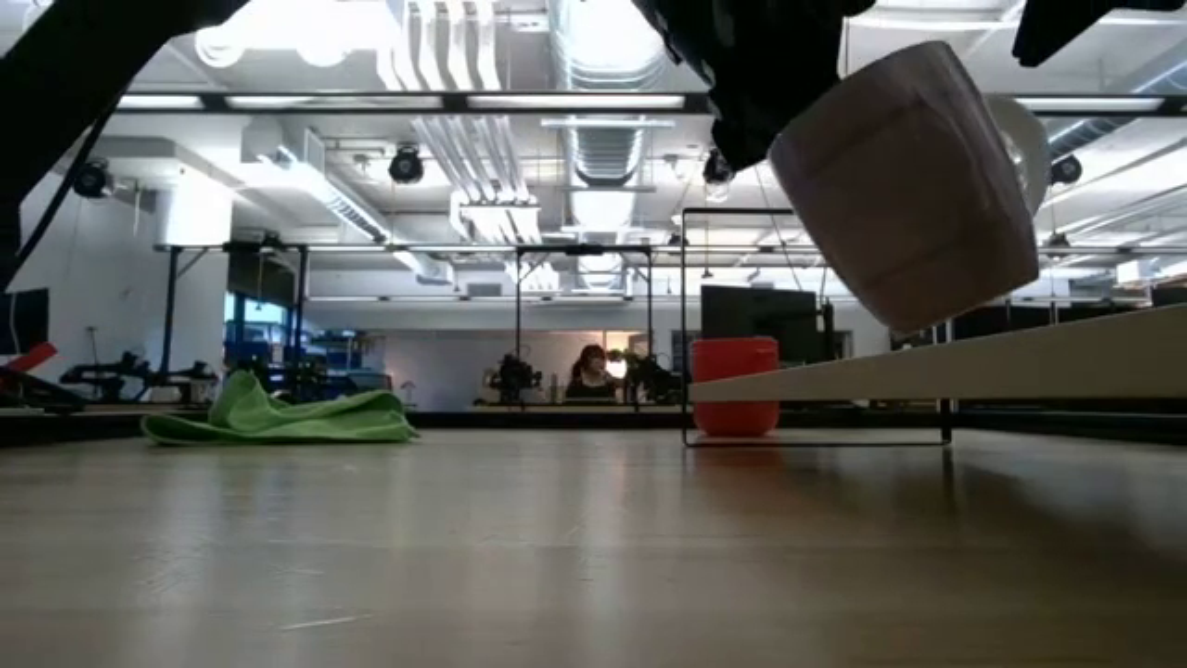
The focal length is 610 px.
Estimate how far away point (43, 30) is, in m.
0.362
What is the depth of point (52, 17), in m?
0.363
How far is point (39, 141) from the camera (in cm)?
37.9
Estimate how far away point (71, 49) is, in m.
0.360
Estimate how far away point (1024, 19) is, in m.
0.368
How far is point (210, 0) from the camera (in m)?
0.396
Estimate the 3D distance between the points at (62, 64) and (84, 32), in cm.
2.3
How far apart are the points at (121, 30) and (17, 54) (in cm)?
5.8
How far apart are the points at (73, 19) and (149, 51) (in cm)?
3.9
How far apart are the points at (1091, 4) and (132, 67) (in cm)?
59.9
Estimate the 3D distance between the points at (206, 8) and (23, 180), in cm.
16.1
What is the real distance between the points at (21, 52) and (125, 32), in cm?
5.7
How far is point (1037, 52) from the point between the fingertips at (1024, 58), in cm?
0.8
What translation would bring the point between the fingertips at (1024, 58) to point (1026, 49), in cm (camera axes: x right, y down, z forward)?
-0.5, -0.2, -0.9
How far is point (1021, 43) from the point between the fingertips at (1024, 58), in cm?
1.1
